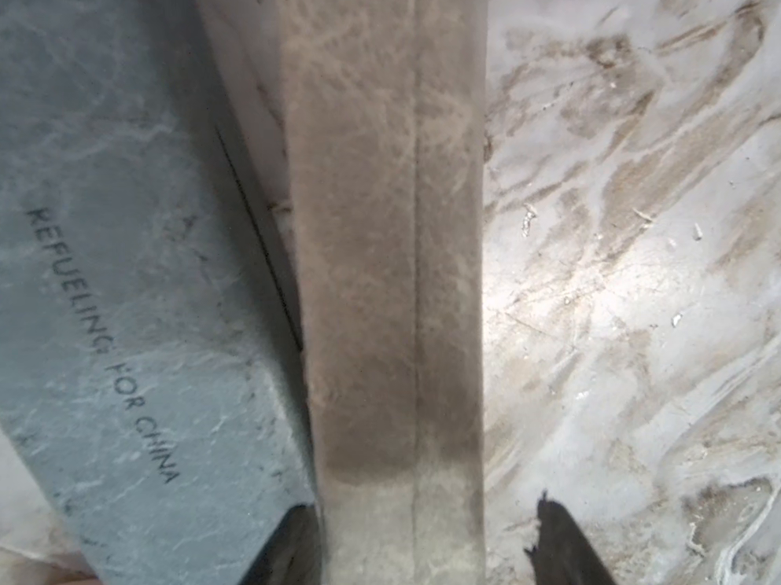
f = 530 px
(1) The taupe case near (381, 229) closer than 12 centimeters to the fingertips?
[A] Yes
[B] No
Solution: A
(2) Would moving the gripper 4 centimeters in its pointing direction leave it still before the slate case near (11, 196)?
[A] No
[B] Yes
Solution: A
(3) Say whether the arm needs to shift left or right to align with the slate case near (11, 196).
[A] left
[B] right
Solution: A
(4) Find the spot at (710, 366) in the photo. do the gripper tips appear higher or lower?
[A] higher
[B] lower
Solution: B
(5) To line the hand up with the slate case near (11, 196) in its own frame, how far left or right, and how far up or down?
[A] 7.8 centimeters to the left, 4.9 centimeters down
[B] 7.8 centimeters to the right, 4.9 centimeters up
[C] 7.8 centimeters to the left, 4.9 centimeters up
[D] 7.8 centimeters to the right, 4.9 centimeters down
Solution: C
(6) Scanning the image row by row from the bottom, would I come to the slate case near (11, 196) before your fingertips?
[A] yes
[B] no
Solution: B
